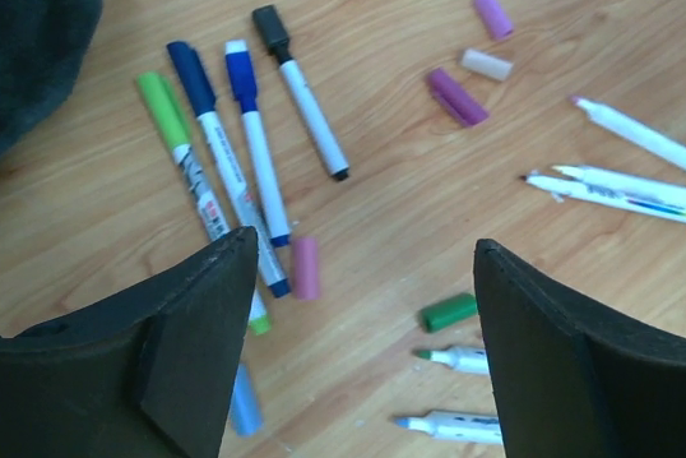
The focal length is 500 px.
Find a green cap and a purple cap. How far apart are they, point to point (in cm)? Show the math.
Green cap: at (158, 93), depth ≈ 24.9 cm
Purple cap: at (448, 91), depth ≈ 29.2 cm
Gap across the image ≈ 15.3 cm
Depth gap = 29.2 − 24.9 = 4.3 cm
Total distance = √(gap across the image² + depth gap²) = √(15.3² + 4.3²) = 15.9 cm
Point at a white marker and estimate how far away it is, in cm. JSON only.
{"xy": [673, 195], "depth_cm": 31.3}
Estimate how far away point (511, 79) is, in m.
0.315
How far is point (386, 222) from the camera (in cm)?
27.3
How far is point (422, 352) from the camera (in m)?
0.257
